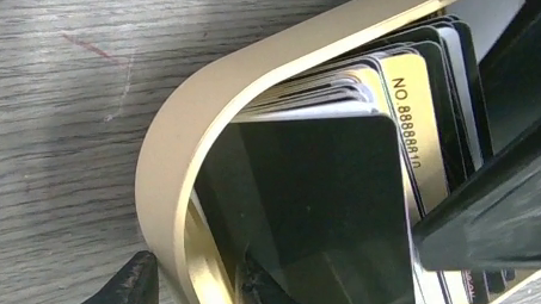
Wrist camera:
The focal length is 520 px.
What is the lateral distance, with direction, from the gripper tips to the black card near (330, 200)? I need it in mm. Format: JSON Positive means right. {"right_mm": 33}
What's the distance between the gripper's fingertips and the oval light-wood tray near (174, 153)? I need it in mm. Format: JSON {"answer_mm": 45}
